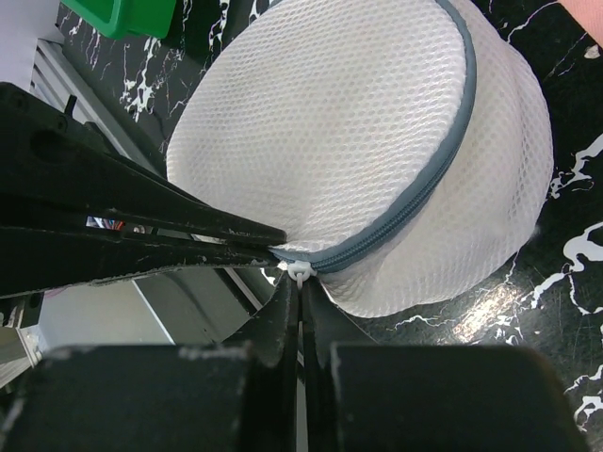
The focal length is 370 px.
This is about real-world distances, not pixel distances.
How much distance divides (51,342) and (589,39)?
2.759 feet

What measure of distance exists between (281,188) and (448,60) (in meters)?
0.08

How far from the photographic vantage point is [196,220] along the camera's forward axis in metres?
0.11

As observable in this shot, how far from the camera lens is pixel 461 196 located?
0.13 m

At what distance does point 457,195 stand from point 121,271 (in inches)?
4.37

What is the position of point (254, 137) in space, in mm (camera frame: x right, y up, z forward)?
(-22, 41, 163)

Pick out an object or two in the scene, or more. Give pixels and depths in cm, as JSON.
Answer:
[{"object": "laundry bag", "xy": [359, 142], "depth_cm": 14.1}]

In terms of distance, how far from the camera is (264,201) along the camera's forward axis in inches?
5.95

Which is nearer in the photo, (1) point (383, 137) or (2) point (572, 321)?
(1) point (383, 137)

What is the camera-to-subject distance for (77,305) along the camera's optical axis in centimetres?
58.5

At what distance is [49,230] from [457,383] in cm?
9.5

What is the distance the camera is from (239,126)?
6.62 inches

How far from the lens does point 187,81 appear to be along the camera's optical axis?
37.1cm

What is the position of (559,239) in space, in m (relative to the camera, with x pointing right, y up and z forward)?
(0.140, -0.005, 0.201)

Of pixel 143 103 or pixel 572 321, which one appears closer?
pixel 572 321

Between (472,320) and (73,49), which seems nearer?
(472,320)

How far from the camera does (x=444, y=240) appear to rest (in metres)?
0.14

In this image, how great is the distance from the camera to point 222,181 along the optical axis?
0.16m
